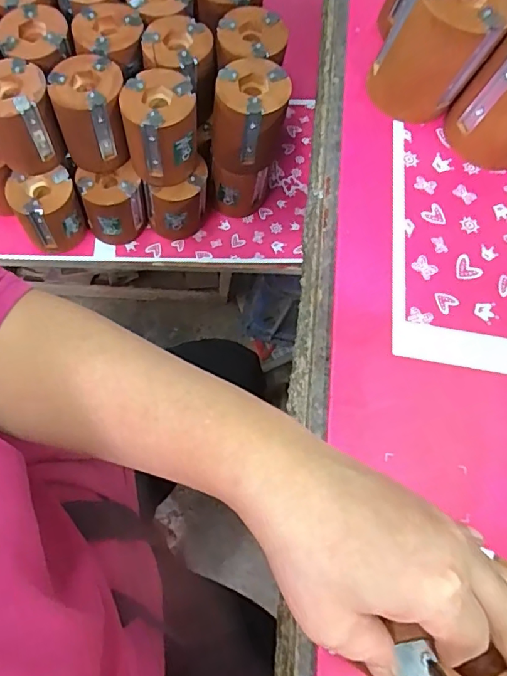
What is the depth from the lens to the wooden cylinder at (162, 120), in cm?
55.2
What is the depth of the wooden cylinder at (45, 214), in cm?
62.9
